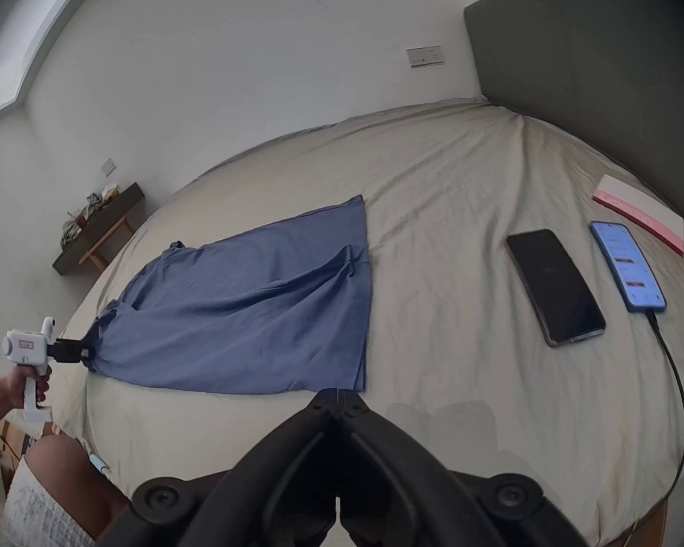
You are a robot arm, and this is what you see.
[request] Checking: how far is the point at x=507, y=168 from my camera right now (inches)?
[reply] 16.2
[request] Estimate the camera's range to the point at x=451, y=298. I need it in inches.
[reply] 10.1
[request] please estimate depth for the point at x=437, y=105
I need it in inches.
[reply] 37.7
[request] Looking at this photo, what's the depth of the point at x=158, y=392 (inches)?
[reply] 10.8
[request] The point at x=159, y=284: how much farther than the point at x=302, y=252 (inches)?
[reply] 3.9
